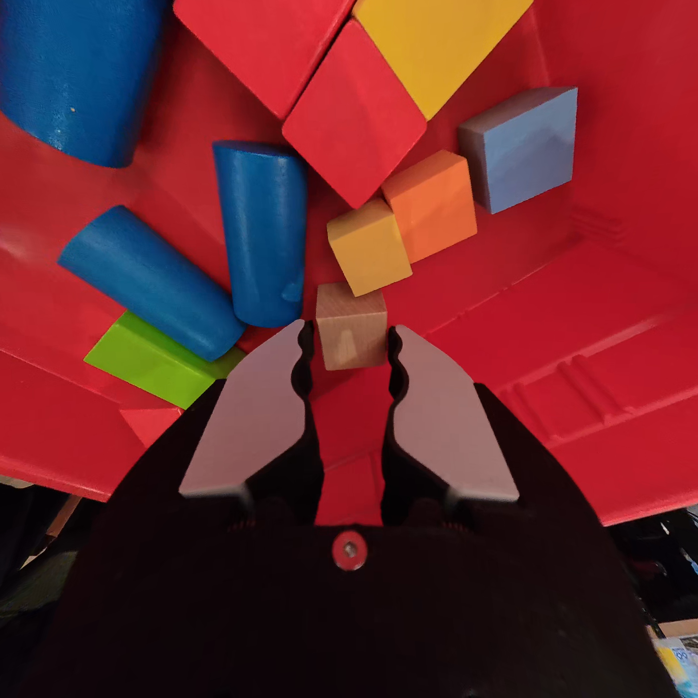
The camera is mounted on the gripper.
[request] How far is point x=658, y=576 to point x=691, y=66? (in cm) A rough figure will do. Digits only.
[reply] 206
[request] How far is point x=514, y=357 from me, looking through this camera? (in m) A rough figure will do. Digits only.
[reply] 0.13
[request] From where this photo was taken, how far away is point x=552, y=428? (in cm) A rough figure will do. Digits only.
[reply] 11
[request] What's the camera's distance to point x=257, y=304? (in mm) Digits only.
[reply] 114
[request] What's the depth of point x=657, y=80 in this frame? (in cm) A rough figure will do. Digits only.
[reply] 7
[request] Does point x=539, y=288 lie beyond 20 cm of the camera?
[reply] no
